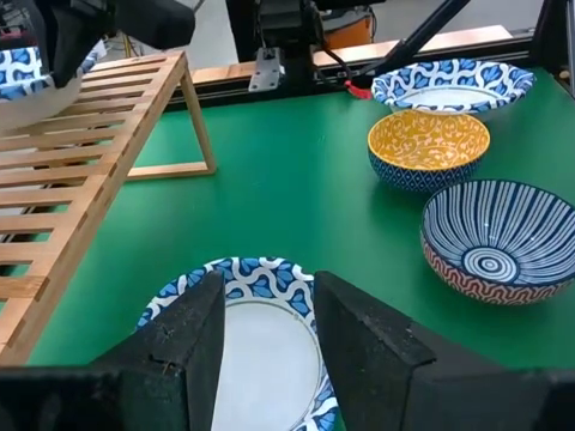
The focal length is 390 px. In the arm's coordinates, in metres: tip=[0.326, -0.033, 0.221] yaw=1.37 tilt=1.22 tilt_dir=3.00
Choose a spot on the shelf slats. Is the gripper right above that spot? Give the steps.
Shelf slats: at (28, 174)
Spot straight below the gripper: below the image
Offset right in the image ≈ -0.188 m
Offset up in the image ≈ 0.188 m
Image right, in the arm's axes = (cos(yaw), sin(yaw)) = (cos(1.37), sin(1.37)) = (0.199, 0.980)
Image up, in the arm's axes = (-sin(yaw), cos(yaw)) = (-0.980, 0.199)
Move = offset right × image right + offset up × image up = -0.188 × (0.199, 0.980) + 0.188 × (-0.980, 0.199) = (-0.222, -0.147) m
New position = tip + move = (0.326, -0.033) + (-0.222, -0.147) = (0.104, -0.180) m
Distance to move = √((-0.222)² + (-0.147)²) = 0.266 m
Lined up (within 0.02 m)? 0.266 ≥ 0.02, so no
